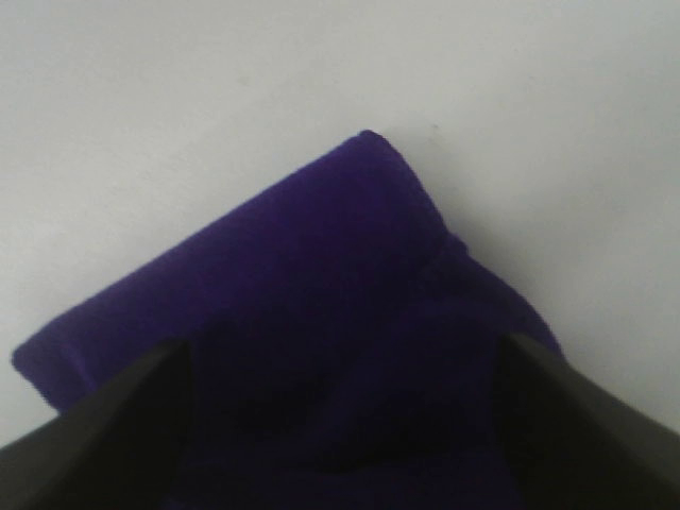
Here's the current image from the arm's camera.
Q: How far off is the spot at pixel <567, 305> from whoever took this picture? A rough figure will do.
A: 18cm
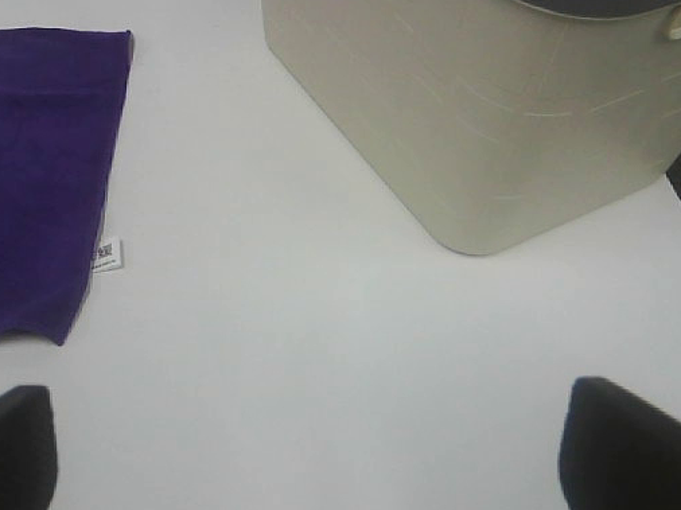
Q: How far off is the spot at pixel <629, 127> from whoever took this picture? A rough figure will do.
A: 41cm
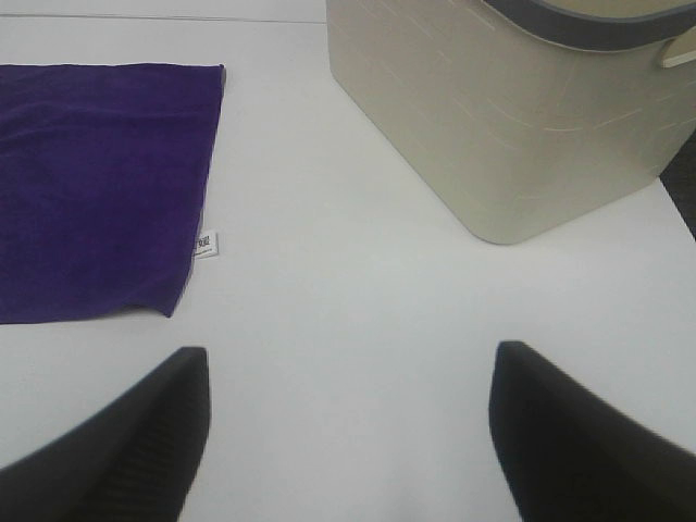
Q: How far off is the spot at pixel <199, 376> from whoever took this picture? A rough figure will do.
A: 11cm
